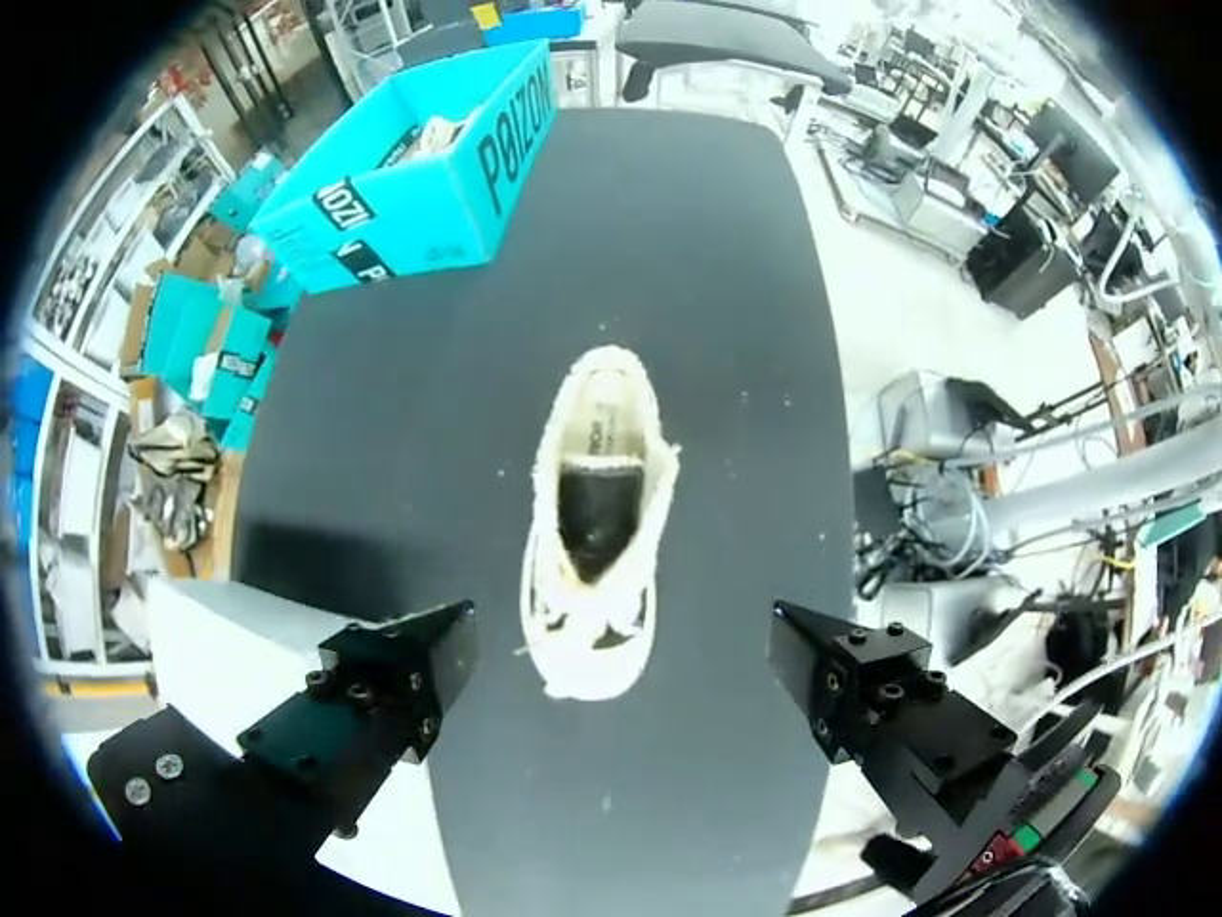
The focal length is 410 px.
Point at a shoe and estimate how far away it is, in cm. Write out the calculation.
Position in the image: (604, 463)
Edges: (533, 513), (661, 533)
Apparent size = sqrt((661 - 533)**2 + (533 - 513)**2) = 130 px
True size ~ 7.8 cm
Depth = focal length * true size / apparent size = 410 * 7.8 / 130 = 24.6 cm
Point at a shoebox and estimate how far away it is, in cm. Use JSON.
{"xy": [367, 211], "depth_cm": 27.4}
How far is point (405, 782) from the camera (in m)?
0.245
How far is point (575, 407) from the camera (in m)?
0.302
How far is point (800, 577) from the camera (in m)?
0.315
